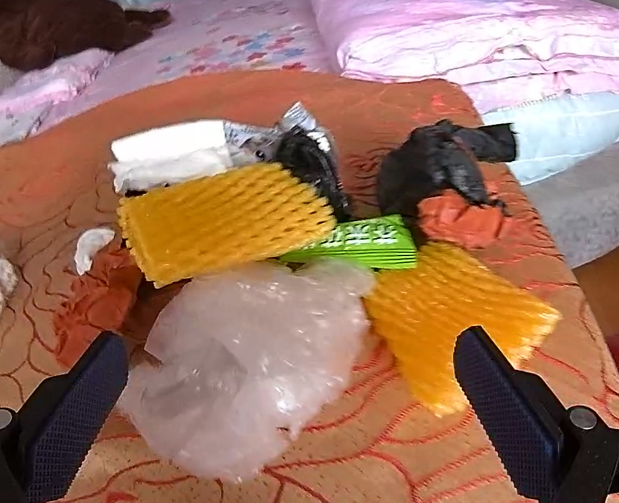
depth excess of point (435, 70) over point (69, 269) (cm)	39
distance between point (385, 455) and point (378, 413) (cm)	2
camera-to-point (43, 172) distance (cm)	34
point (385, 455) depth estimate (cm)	14
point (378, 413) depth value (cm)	16
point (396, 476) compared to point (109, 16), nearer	point (396, 476)
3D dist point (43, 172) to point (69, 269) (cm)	18
